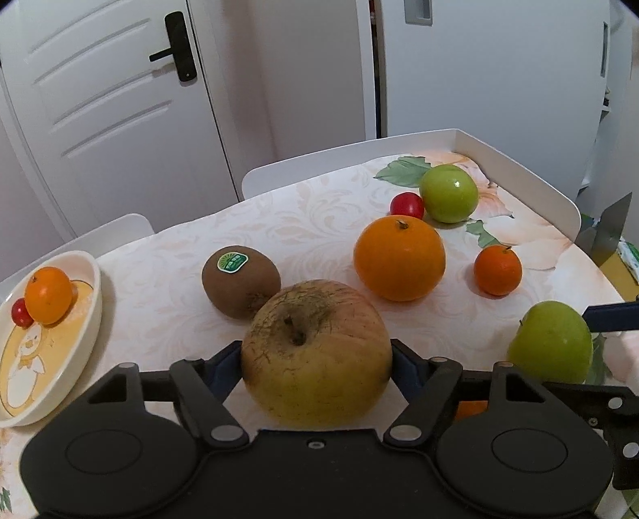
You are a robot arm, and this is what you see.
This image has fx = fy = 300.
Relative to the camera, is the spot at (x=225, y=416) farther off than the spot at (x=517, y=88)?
No.
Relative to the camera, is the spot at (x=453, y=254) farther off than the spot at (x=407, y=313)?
Yes.
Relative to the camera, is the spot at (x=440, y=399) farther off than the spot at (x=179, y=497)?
Yes.
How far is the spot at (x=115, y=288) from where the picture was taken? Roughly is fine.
24 cm.
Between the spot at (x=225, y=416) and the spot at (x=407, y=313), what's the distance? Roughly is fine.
15 cm.
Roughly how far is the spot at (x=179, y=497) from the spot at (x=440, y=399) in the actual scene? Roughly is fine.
7 cm.
